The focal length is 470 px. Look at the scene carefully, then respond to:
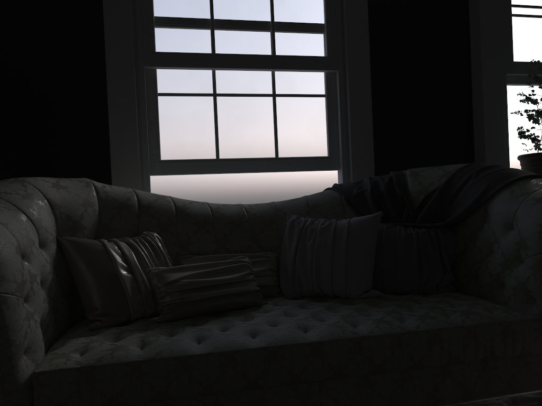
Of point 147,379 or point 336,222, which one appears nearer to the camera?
point 147,379

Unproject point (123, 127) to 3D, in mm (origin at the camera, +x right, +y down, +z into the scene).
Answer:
(-964, -556, 3058)

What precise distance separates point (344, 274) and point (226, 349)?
843 millimetres

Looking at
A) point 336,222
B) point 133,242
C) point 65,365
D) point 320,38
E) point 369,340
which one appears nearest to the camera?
point 65,365

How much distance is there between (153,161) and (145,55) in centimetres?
70

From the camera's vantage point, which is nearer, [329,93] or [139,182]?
[139,182]

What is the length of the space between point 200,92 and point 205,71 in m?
0.15

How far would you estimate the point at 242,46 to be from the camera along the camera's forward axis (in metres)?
3.28

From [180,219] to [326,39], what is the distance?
5.77ft

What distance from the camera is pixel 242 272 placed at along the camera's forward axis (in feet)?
7.54

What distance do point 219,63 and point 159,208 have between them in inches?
47.5

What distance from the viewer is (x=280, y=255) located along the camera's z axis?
2.68 metres

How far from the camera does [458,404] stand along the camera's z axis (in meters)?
0.85

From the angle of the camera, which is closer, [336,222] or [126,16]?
[336,222]

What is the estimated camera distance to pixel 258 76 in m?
3.36

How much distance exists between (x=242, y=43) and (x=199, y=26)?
12.2 inches

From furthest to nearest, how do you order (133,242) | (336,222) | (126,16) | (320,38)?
(320,38), (126,16), (336,222), (133,242)

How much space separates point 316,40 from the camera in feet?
11.2

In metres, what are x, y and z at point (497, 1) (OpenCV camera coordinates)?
(1.77, -1.64, 3.66)

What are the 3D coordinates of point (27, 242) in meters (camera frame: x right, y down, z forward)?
(-0.96, 0.12, 1.84)

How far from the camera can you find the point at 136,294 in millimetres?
2106

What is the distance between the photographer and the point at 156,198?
2.66 meters

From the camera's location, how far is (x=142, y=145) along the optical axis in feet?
10.3
